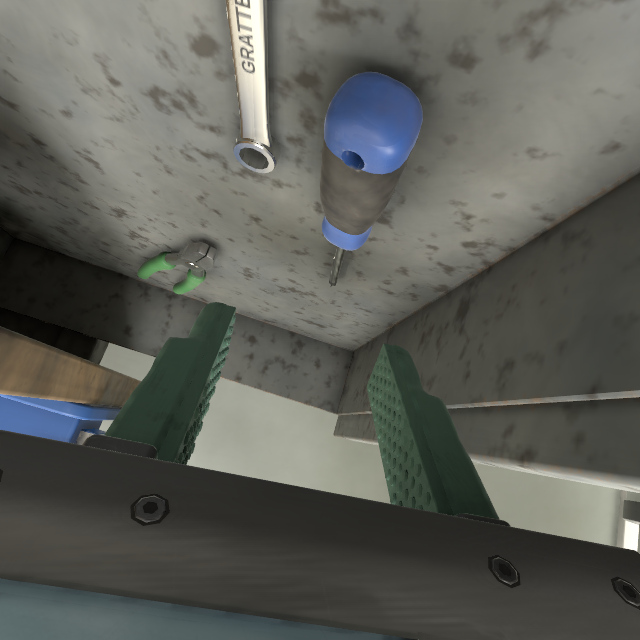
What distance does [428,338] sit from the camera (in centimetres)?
30.5

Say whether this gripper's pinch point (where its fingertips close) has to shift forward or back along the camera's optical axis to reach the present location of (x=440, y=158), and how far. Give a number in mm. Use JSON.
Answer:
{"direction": "forward", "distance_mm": 25}

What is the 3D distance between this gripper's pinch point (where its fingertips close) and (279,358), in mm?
384

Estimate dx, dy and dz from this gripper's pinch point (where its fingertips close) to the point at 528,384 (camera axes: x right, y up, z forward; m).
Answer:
(0.093, -0.017, 0.023)

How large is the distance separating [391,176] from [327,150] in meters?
0.03

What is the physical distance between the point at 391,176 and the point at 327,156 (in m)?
0.03

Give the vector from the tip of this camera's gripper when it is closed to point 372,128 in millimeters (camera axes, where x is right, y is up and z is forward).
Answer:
(22, 72, -18)

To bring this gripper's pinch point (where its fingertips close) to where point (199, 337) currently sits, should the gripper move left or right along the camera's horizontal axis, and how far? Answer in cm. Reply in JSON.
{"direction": "left", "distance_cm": 2.9}

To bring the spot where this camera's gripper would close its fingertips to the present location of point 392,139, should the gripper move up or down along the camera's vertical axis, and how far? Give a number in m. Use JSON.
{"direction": "up", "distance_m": 0.069}

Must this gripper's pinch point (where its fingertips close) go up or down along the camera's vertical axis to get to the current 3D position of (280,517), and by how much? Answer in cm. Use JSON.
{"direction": "down", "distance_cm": 1.7}

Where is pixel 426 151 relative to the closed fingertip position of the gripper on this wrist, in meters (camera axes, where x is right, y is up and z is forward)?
(0.050, 0.081, 0.023)

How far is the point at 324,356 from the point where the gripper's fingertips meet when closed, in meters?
0.39

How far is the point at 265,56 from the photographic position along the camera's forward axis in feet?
0.48

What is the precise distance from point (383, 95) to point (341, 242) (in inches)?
3.59

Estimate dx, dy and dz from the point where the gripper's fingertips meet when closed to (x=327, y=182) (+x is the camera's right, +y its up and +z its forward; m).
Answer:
(0.009, 0.066, 0.017)

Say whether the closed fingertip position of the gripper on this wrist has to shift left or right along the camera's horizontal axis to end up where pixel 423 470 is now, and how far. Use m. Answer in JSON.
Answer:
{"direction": "right", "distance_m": 0.029}

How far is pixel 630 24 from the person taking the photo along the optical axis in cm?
11.1

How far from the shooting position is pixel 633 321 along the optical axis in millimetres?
134

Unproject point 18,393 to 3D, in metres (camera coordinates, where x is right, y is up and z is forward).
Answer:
(-0.198, -0.048, 0.275)

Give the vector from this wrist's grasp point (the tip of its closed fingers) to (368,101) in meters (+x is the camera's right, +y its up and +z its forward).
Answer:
(0.021, 0.081, -0.017)
